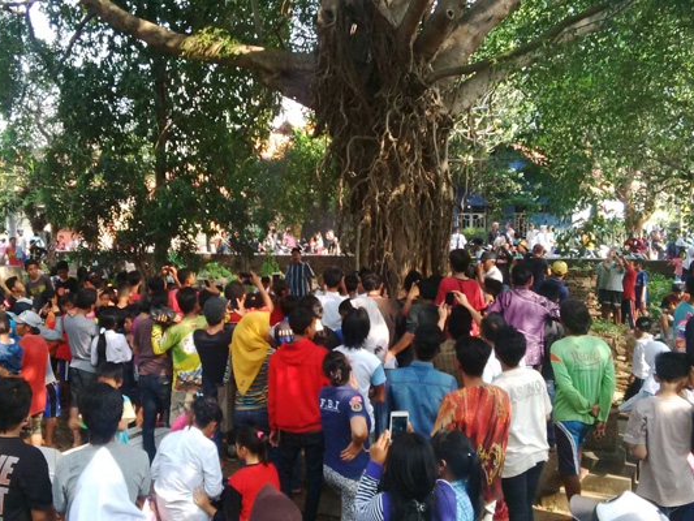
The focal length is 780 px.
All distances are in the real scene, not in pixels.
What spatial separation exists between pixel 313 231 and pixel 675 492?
29.2 m

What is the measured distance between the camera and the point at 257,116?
12967 mm

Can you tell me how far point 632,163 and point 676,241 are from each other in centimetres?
1336

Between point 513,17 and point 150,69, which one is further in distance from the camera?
point 513,17

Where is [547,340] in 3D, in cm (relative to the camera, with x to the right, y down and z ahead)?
(159, 63, 623)

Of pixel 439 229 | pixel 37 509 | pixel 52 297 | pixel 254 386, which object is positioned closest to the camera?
pixel 37 509

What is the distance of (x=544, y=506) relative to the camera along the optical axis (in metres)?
5.95

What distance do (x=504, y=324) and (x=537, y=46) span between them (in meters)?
5.02

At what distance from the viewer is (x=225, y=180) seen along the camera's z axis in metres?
11.6

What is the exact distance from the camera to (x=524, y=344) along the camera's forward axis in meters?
4.50

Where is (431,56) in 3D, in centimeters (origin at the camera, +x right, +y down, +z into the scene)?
(104, -250, 962)

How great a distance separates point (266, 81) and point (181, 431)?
7041 mm

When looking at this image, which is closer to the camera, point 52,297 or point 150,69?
point 52,297

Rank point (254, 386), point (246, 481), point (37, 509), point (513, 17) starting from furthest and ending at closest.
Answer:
point (513, 17) → point (254, 386) → point (246, 481) → point (37, 509)

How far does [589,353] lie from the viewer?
17.1ft

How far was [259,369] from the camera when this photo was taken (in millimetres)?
5684

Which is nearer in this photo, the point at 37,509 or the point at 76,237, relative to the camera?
the point at 37,509

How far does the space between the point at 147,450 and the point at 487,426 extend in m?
3.25

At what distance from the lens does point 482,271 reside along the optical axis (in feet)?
30.5

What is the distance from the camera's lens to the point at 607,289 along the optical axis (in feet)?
49.3

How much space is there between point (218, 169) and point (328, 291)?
16.7 feet

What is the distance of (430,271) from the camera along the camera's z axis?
416 inches

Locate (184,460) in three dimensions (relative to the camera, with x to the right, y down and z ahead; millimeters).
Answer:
(-878, 1078, 4212)
